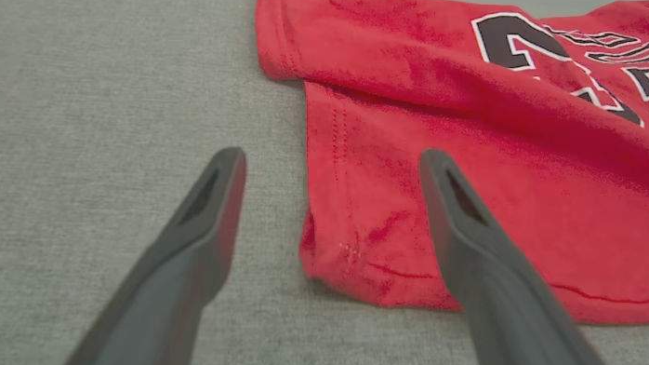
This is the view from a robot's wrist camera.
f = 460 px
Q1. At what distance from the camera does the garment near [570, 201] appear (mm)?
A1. 212 millimeters.

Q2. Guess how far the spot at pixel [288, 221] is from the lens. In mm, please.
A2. 187 millimeters.

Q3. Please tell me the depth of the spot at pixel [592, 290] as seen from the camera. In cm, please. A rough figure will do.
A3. 18 centimeters.

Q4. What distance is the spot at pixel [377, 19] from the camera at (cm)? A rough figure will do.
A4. 27 centimeters.

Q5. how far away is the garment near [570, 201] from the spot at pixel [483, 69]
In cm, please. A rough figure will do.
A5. 8 centimeters.

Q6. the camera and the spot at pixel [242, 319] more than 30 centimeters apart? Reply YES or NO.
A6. NO.

